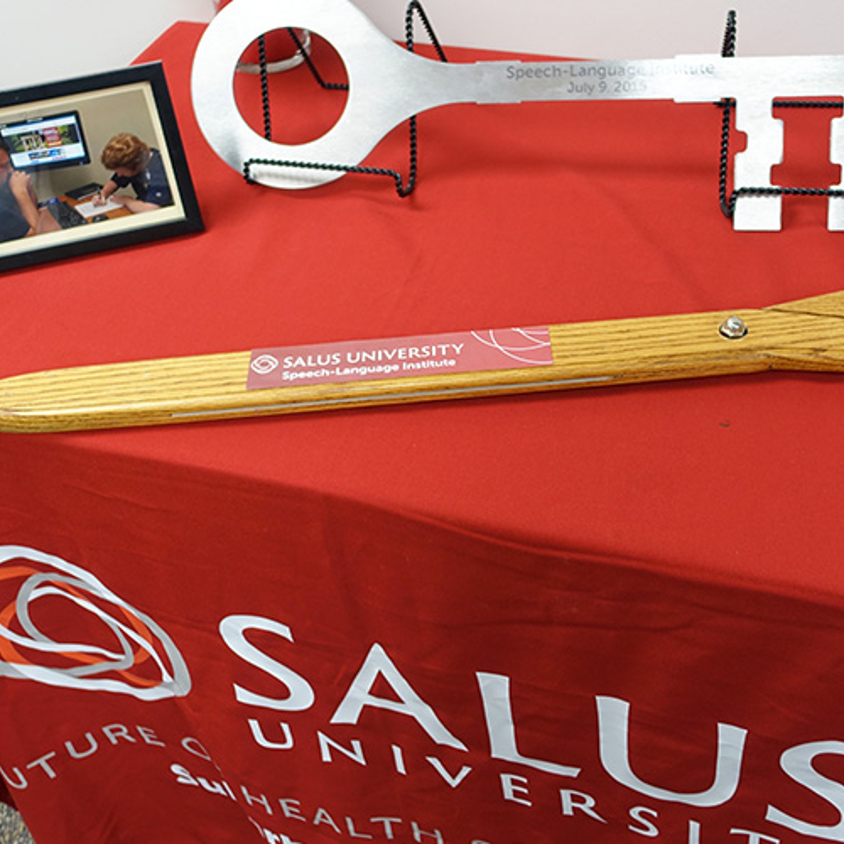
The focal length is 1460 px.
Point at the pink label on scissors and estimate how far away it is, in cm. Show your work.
Pixel: (402, 358)
Edges: (250, 368), (551, 345)
Apparent span = √((551 − 250)² + (368 − 345)²) = 302 px
Real span ≈ 20.5 cm
Depth = focal length × real span / apparent span = 1460 × 20.5 / 302 = 99.1 cm
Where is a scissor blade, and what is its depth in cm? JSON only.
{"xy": [346, 373], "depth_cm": 98.5}
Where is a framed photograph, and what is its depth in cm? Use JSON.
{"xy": [56, 167], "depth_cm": 109.2}
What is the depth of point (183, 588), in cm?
104.7
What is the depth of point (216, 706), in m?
1.142
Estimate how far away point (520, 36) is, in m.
1.383
